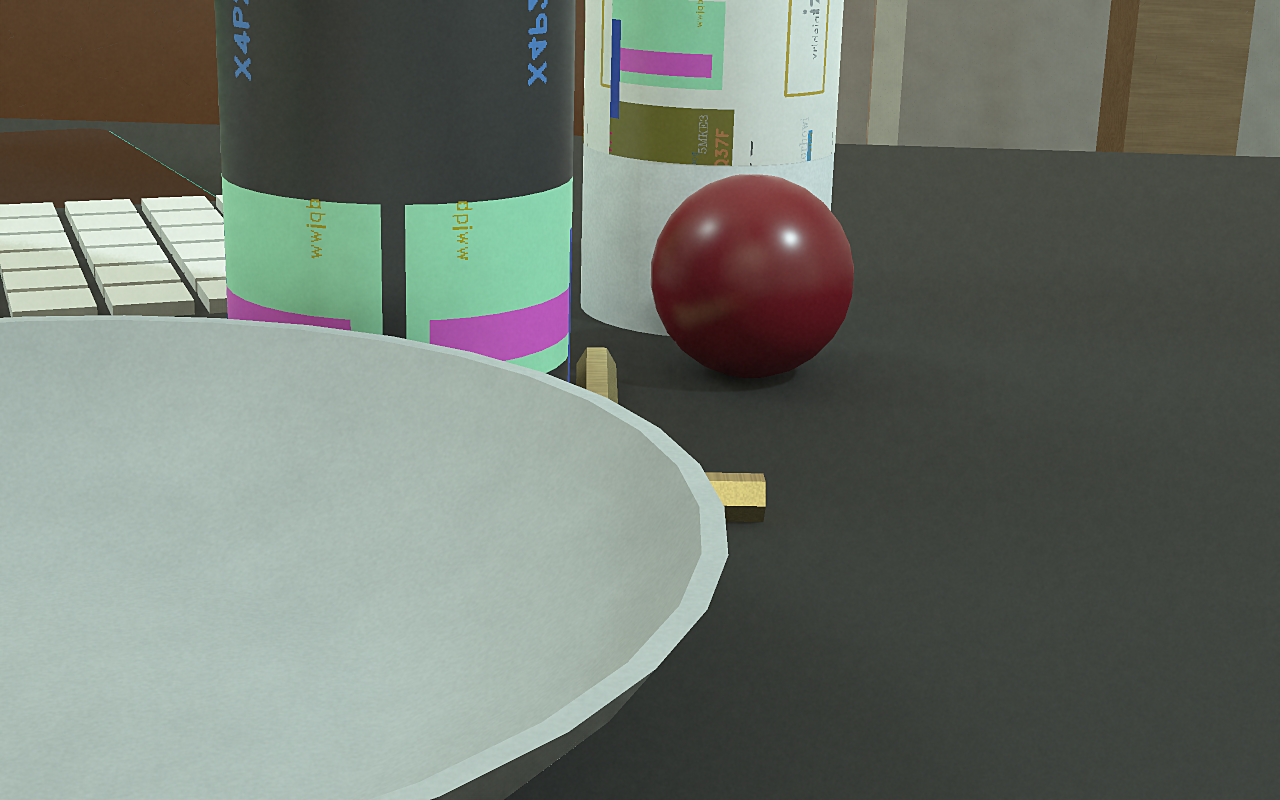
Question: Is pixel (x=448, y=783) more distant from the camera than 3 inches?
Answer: yes

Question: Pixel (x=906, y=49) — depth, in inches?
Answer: 179.0

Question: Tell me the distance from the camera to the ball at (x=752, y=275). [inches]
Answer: 14.0

